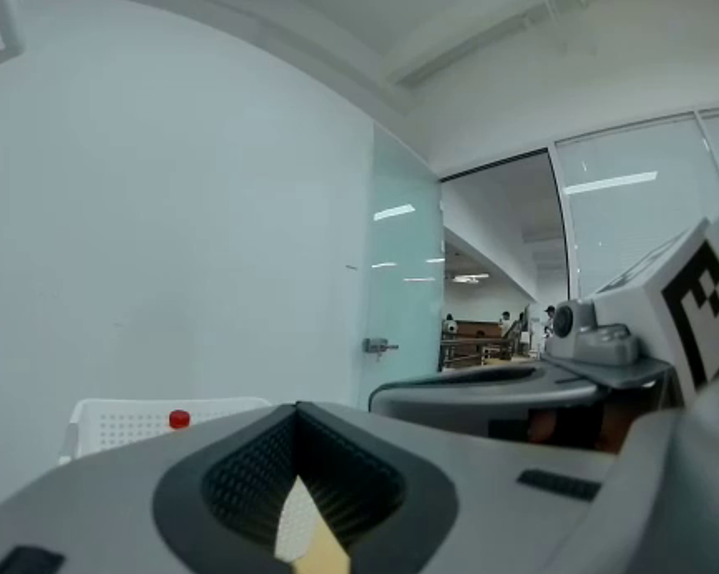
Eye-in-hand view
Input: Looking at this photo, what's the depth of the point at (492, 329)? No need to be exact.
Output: 5.10 m
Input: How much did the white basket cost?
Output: The photo can't show what the basket cost.
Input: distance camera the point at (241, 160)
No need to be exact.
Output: 0.90 m
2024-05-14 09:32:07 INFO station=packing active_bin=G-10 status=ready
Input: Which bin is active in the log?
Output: G-10
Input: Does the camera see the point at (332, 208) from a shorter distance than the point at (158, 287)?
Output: No
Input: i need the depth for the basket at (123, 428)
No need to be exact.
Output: 0.27 m
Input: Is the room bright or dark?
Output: The room is brightly and fairly evenly lit.
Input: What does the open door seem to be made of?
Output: Glass
